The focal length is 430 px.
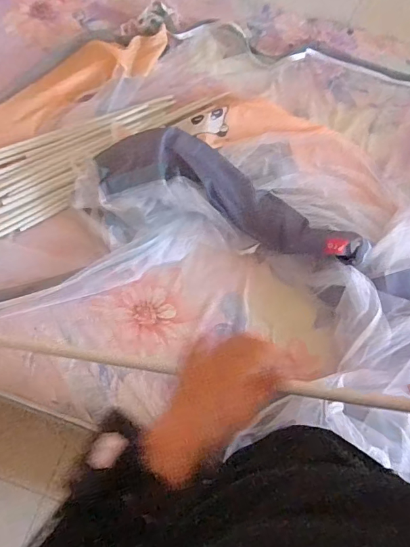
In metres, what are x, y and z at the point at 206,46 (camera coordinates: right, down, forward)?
(0.005, -0.680, 1.282)

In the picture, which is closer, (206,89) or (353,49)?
(206,89)

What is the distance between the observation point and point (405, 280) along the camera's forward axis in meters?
0.96

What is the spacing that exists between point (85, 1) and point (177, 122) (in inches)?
23.18

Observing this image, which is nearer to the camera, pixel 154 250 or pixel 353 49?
pixel 154 250

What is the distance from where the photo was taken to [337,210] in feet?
3.39

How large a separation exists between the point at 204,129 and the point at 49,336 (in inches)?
24.91

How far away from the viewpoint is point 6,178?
1.09 meters

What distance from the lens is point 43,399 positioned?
909 mm

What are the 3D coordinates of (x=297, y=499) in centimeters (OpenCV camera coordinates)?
(9.6, 23.3, 43.9)

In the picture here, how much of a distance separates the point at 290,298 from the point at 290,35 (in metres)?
0.85

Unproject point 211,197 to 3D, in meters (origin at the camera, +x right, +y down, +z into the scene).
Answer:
(0.015, -0.181, 1.022)

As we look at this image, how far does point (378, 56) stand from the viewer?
4.424ft

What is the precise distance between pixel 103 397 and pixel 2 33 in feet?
3.56

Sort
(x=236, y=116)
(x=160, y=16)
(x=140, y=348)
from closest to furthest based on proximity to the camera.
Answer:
(x=140, y=348) → (x=236, y=116) → (x=160, y=16)

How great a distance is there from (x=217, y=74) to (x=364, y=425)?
1.00 metres

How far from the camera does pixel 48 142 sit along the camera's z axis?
112.5cm

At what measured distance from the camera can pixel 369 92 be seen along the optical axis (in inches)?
49.77

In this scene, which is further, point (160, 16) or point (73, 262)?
point (160, 16)

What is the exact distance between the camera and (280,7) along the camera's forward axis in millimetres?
1332

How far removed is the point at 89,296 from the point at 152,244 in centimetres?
18.6

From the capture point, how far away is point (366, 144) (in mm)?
1195

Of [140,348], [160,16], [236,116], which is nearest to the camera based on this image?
[140,348]
